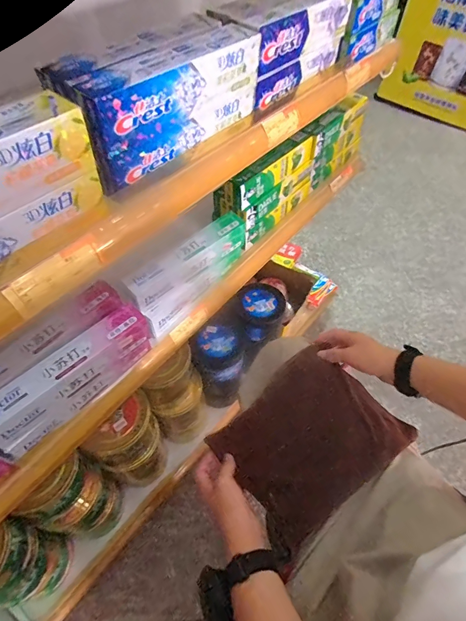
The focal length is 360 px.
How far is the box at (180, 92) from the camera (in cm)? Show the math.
Edges: (90, 129), (256, 31)
True size ~ 20.8 cm
Size in pixels = sqrt((256 - 90)**2 + (129 - 31)**2) = 193 px
Depth = focal length * true size / size in pixels = 360 * 20.8 / 193 = 38.8 cm
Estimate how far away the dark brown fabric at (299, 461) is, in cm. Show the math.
Edges: (271, 544), (401, 420)
True size ~ 26.6 cm
Size in pixels = sqrt((401 - 271)**2 + (544 - 420)**2) = 180 px
Depth = focal length * true size / size in pixels = 360 * 26.6 / 180 = 53.2 cm
